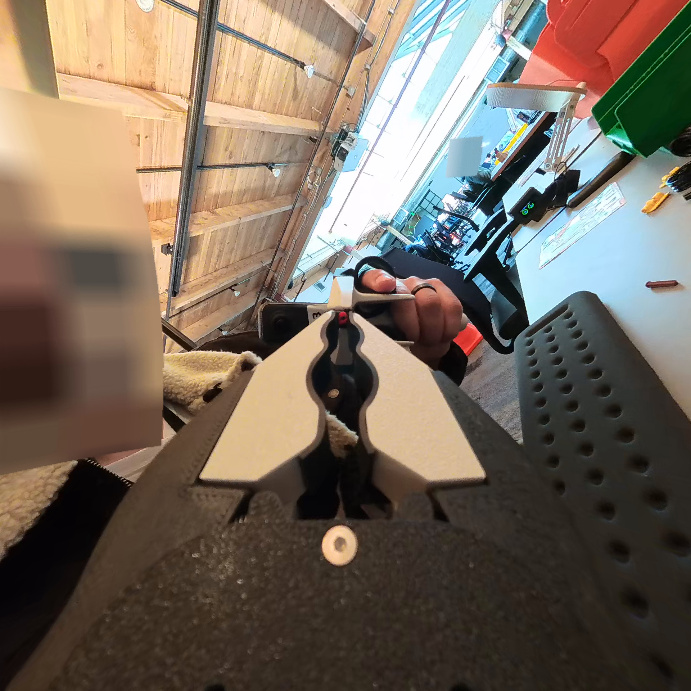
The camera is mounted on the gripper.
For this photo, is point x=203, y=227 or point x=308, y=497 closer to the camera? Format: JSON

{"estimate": "point x=308, y=497"}

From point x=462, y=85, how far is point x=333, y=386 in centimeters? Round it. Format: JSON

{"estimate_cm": 661}

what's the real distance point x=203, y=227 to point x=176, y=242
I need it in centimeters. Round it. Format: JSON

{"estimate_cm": 56}

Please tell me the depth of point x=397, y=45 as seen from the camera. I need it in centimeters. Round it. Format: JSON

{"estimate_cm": 417}

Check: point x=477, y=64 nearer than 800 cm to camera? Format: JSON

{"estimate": true}

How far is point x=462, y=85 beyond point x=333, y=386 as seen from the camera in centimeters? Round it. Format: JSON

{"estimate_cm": 451}

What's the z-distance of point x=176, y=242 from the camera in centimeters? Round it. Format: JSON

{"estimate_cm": 320}

